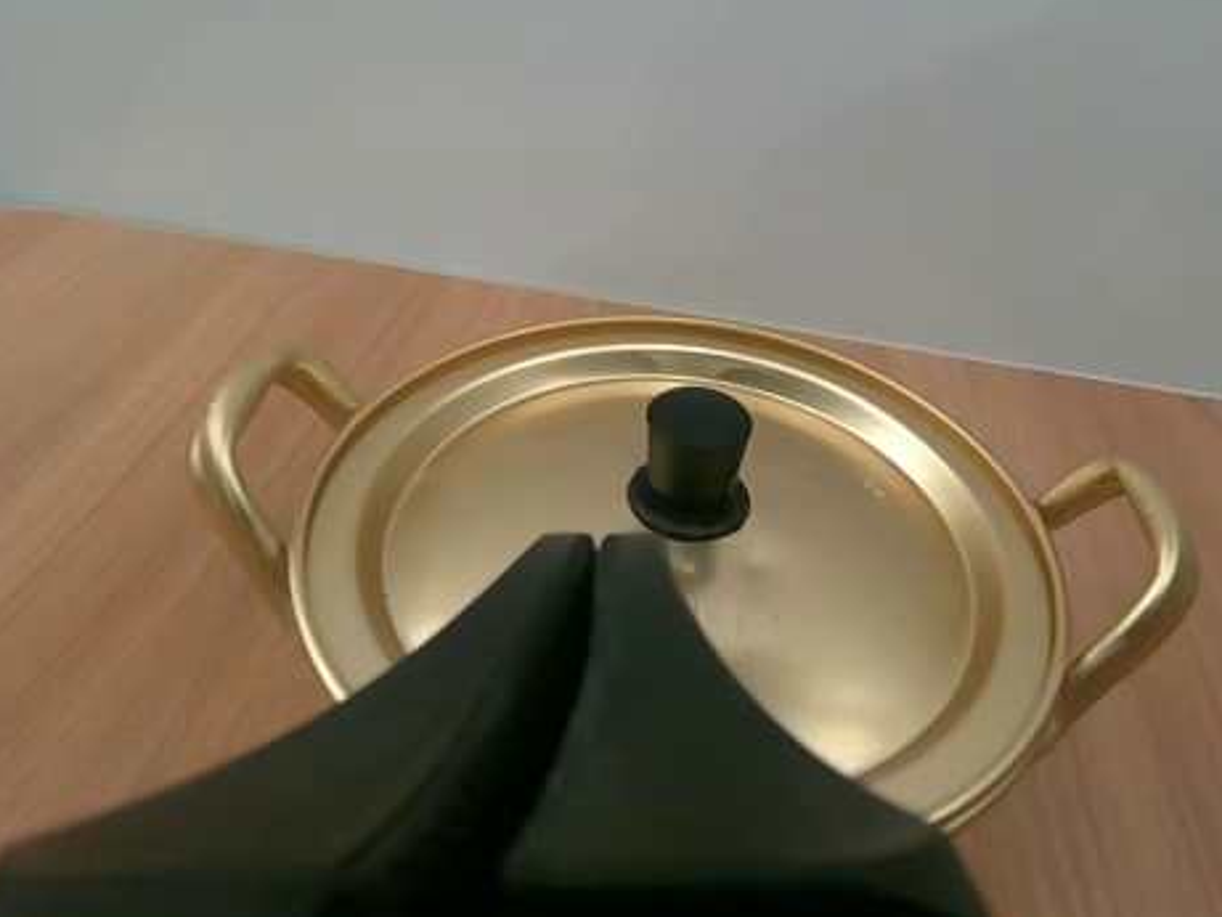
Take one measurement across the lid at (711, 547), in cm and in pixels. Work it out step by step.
Physical span ~ 16.1 cm
Opposite edges: (325, 467), (1062, 620)
Apparent span = sqrt((1062 - 325)**2 + (620 - 467)**2) = 753 px
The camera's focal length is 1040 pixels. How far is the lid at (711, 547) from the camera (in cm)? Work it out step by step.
Distance from the camera = focal length * physical span / apparent span = 1040 * 16.1 / 753 = 22.2 cm
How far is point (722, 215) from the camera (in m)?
0.42
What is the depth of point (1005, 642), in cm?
20.4
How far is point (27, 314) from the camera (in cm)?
37.6
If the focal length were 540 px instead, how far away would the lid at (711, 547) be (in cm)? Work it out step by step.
Distance from the camera = focal length * physical span / apparent span = 540 * 16.1 / 753 = 11.5 cm
